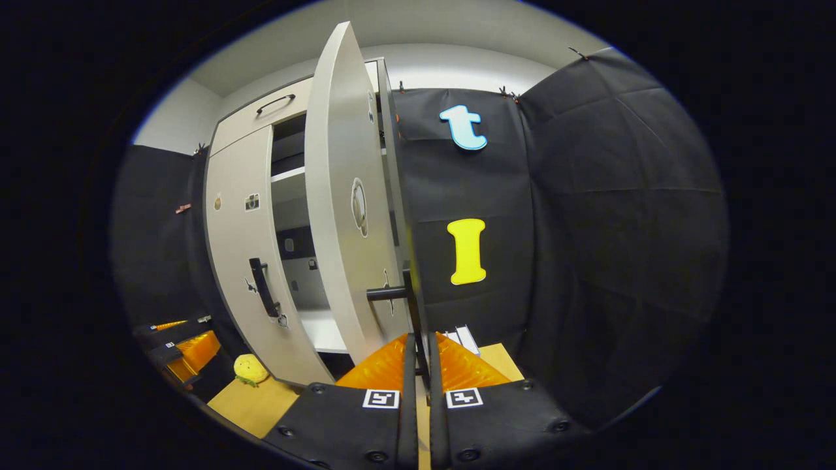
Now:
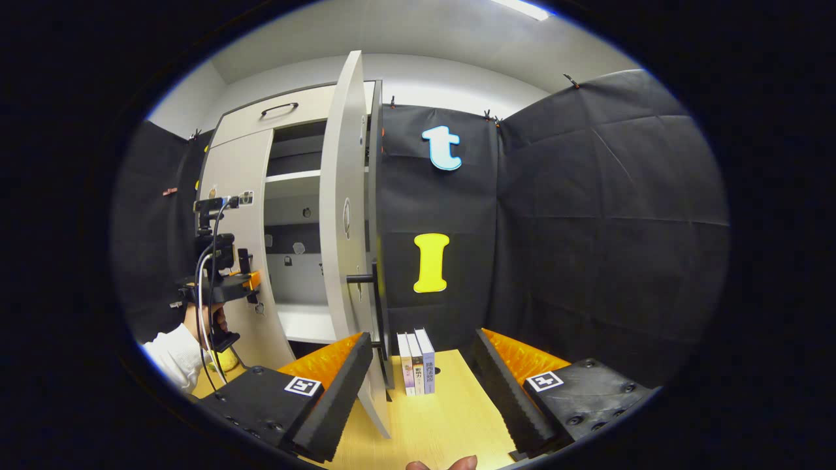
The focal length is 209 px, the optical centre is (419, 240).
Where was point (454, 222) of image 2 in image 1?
[487, 205]
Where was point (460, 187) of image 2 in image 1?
[489, 167]
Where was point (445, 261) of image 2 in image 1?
[482, 248]
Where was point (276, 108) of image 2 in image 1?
[272, 104]
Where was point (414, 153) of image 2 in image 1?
[434, 135]
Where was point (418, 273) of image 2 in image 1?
[455, 264]
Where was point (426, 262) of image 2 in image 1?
[462, 251]
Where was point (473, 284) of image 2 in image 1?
[514, 272]
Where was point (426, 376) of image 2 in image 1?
hidden
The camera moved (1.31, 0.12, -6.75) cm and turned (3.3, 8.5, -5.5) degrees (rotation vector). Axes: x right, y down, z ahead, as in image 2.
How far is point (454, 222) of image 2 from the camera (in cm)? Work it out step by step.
In image 1: (487, 205)
Lens distortion: small
Corrected for the turn = (487, 205) rotated by (-3.3, -8.5, 5.5) degrees = (456, 223)
Shift in x = 456 - 454 = 2 px, too small to triangulate
Depth ~ 86.8 cm
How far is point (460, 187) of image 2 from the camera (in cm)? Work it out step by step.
In image 1: (489, 167)
Lens distortion: too large to triangulate
Depth ~ 86.5 cm
